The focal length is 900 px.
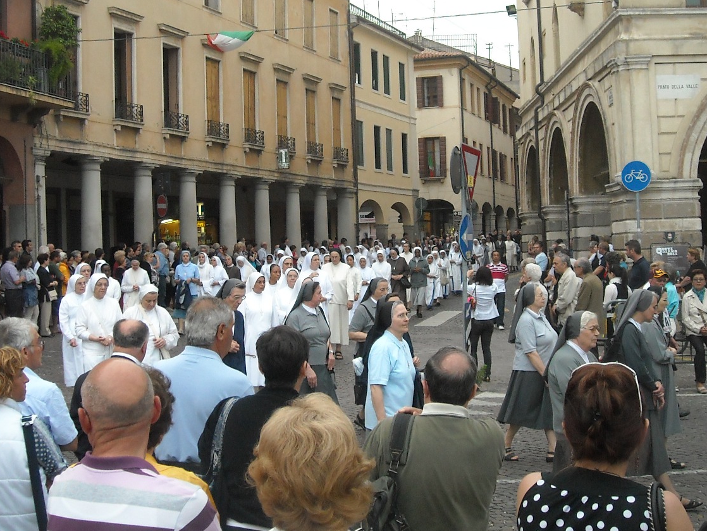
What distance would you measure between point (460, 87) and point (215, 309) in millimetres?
51302

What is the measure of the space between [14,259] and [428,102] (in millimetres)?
40689

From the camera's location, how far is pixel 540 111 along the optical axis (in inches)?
1284

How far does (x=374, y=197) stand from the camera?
4196 cm

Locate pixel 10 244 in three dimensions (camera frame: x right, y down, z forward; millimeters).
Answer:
(-8420, -512, 22115)

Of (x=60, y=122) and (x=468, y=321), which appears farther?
(x=60, y=122)

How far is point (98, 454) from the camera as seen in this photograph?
116 inches

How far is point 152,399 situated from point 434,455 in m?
1.35

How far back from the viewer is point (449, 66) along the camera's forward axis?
54562 mm

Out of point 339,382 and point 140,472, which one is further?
point 339,382

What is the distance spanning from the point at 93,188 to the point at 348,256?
28.8ft

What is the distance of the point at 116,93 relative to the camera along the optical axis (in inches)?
1022

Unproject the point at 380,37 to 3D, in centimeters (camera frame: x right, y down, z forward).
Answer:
(128, -1087, 4316)

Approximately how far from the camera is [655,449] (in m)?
6.71

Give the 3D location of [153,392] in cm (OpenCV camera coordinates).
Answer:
(-70, 44, 313)

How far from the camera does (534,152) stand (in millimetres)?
35709

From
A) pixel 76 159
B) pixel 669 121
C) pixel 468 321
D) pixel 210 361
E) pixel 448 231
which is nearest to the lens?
pixel 210 361

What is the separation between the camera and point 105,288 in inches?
410

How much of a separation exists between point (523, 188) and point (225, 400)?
3379 cm

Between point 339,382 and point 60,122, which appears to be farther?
point 60,122

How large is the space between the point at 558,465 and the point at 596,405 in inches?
154

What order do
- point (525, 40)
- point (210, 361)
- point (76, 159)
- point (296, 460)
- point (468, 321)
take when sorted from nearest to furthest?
point (296, 460)
point (210, 361)
point (468, 321)
point (76, 159)
point (525, 40)

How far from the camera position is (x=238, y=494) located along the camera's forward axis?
3996 millimetres
